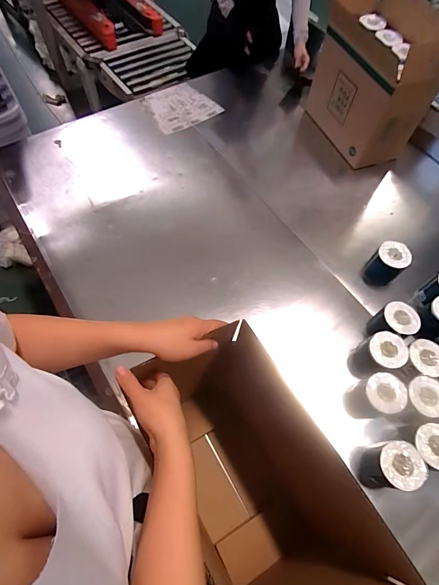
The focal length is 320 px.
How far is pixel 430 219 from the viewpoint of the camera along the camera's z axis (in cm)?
127.1

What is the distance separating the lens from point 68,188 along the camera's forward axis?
1147mm

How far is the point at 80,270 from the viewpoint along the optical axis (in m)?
1.011

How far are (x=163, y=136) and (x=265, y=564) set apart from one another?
1354mm

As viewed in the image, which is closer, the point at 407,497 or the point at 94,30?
the point at 407,497

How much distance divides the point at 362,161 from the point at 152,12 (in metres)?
1.593

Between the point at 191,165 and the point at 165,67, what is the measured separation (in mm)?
909

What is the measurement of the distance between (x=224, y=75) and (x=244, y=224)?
2.788 feet

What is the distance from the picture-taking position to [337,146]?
1244 mm

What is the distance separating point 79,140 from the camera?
1.222m

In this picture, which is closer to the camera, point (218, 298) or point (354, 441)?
point (354, 441)

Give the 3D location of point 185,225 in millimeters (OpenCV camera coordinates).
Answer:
(-118, -229, 1115)

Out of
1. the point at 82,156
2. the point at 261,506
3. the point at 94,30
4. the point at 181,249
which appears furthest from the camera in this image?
the point at 94,30

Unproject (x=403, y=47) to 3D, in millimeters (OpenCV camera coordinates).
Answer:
(588, -784, 1037)

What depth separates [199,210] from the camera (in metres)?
1.144

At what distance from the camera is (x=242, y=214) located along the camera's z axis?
1.130 metres

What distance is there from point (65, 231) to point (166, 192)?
37.0cm

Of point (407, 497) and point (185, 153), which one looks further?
point (185, 153)

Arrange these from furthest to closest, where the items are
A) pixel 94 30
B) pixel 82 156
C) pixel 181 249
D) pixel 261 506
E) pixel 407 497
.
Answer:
pixel 94 30, pixel 82 156, pixel 181 249, pixel 407 497, pixel 261 506

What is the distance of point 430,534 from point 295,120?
143.8cm

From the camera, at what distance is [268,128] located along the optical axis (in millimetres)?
1426

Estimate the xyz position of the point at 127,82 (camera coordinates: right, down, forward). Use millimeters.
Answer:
(-470, -1075, 1661)

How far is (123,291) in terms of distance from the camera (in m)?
1.003
